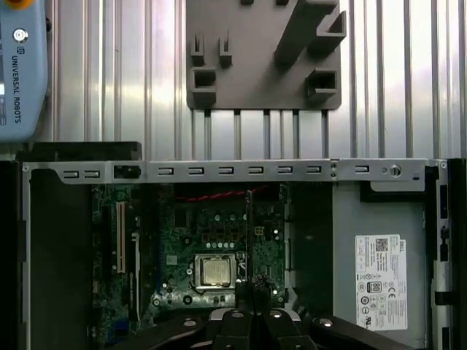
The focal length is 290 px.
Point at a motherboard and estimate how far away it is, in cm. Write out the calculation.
Location: (155, 271)
Opposite edges: (93, 266), (284, 266)
Span in pixels = 284 - 93 = 191 px
Physical span ≈ 24.3 cm
Distance = focal length * physical span / span in pixels = 290 * 24.3 / 191 = 36.9 cm
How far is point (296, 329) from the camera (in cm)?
10.5
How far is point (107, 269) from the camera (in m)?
0.36
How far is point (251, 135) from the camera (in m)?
0.39
